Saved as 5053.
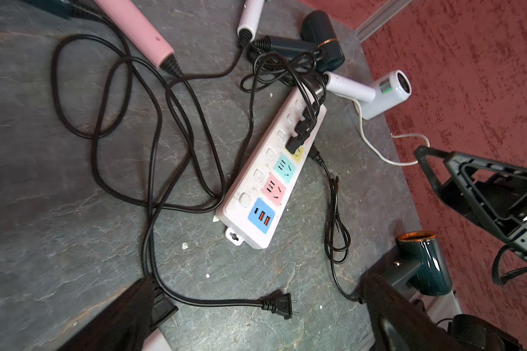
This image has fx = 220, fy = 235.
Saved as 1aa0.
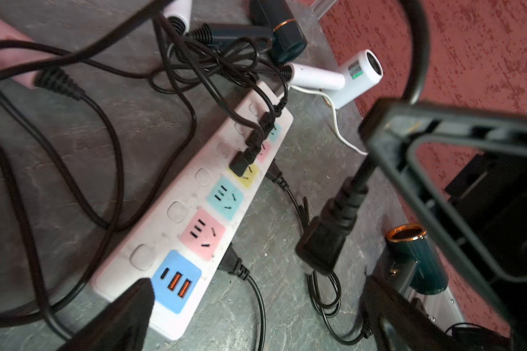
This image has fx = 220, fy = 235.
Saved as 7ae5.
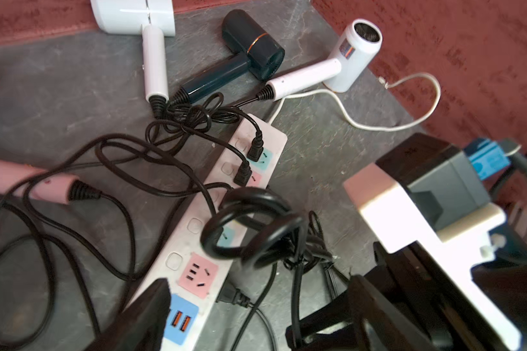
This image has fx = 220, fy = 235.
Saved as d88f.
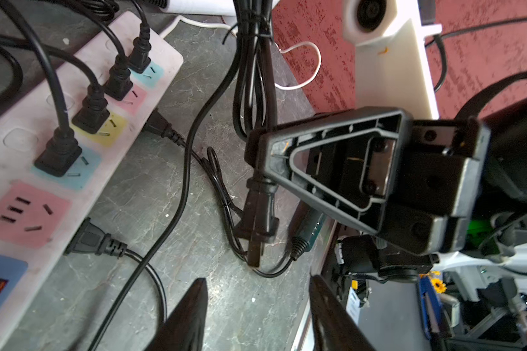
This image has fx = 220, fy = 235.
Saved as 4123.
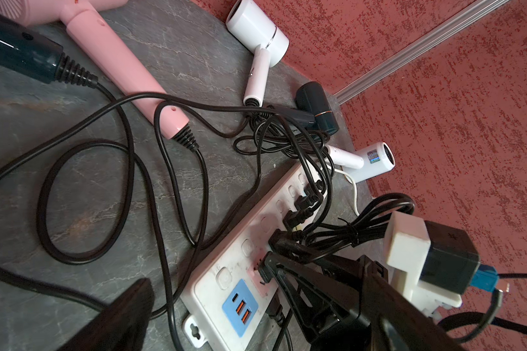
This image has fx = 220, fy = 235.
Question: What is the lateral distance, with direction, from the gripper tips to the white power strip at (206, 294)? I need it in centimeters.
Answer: Left 4.6 cm

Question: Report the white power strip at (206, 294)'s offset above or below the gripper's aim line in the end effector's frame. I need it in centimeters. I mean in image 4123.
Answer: Down 9.3 cm

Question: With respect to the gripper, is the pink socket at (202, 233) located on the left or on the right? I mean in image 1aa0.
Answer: Left

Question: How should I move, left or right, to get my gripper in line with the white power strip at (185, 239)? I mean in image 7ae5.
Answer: Left

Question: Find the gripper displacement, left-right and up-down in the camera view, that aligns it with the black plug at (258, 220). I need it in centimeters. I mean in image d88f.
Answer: Left 0.0 cm; up 2.3 cm

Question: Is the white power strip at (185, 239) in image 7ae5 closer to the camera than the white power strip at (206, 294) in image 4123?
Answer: No

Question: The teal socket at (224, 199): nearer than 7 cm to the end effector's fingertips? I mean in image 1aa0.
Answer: No

